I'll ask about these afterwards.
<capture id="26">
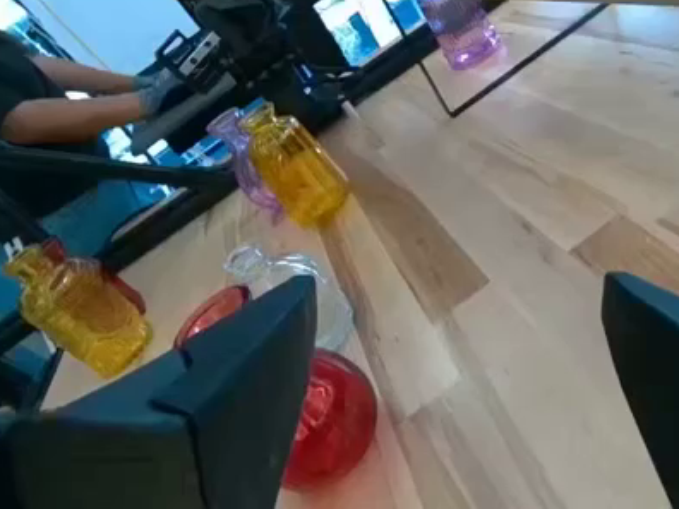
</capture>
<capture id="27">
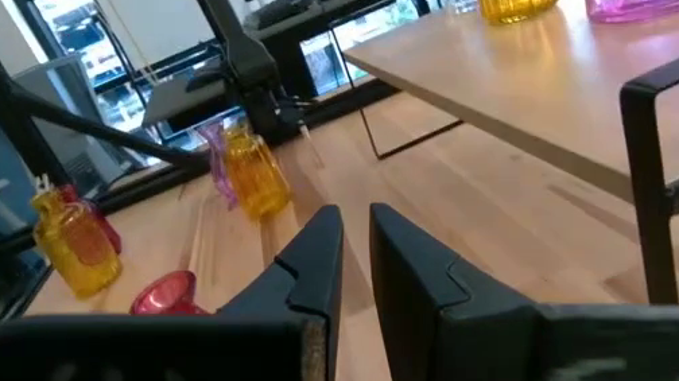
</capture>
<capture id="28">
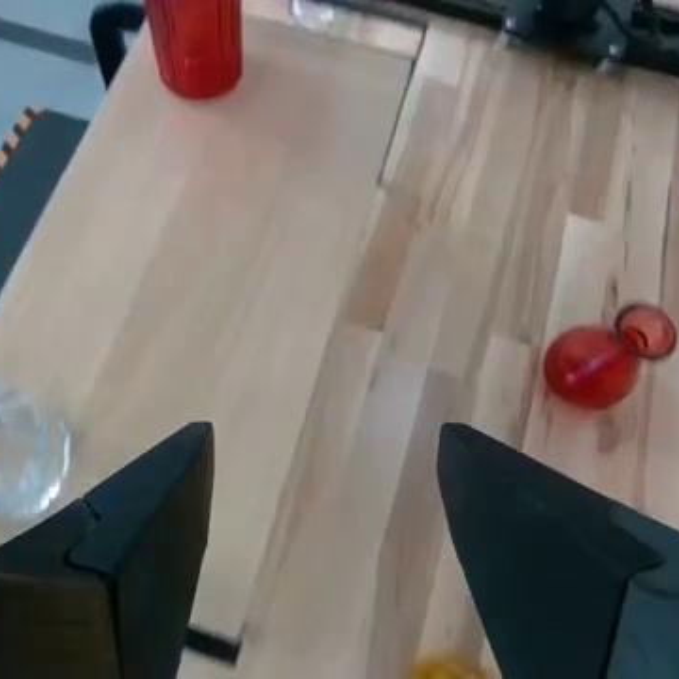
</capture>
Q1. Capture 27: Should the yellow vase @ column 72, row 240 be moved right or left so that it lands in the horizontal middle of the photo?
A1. Right.

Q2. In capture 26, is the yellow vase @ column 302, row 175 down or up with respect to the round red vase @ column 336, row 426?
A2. Up.

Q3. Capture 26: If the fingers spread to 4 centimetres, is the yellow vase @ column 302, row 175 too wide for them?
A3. Yes.

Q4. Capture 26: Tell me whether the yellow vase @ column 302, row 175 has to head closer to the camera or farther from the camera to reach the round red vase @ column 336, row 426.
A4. Closer.

